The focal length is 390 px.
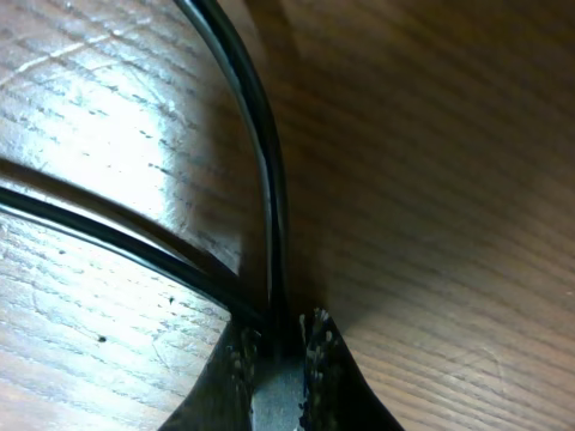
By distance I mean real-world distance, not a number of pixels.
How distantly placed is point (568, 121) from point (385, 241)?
1.62 inches

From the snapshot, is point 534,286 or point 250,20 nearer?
point 250,20

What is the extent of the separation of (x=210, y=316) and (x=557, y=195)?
8.2 cm

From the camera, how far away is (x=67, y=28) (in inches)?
2.45

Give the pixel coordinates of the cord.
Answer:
[254,132]

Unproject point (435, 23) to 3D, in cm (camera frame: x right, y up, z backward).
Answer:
(2.5, 3.2, -6.6)

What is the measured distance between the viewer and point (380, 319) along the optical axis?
9.7 cm

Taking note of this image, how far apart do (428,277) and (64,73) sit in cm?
8.6

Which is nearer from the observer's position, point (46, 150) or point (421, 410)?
point (46, 150)

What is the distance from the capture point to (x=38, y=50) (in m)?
0.063

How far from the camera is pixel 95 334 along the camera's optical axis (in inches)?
3.77

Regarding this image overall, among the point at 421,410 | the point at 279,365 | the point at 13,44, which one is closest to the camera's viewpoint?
the point at 13,44

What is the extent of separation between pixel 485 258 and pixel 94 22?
3.62 inches

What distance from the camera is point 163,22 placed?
0.063 metres

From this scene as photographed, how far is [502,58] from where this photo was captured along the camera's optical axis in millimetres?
69

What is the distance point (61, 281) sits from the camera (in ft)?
0.286

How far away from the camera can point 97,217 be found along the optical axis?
3.12 inches

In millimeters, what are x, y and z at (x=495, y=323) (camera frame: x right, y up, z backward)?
(53, -27, -101)
